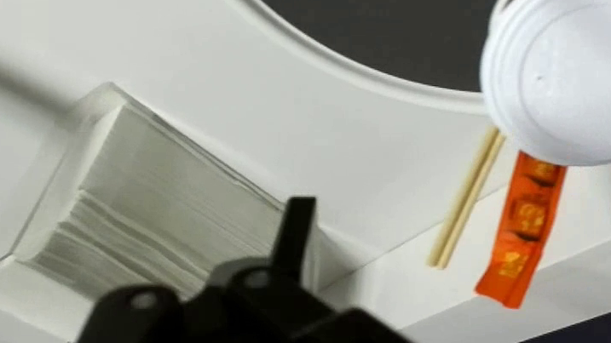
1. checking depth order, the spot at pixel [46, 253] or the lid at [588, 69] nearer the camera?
The lid at [588, 69] is the nearer one.
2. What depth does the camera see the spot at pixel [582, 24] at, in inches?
Depth: 9.6 inches.
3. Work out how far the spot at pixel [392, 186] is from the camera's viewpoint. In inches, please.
Its depth is about 23.5 inches.
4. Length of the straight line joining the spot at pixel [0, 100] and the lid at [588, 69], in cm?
53.3 centimetres
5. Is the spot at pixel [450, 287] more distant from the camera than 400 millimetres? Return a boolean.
true
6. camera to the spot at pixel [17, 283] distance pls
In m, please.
Roughly 0.522 metres.
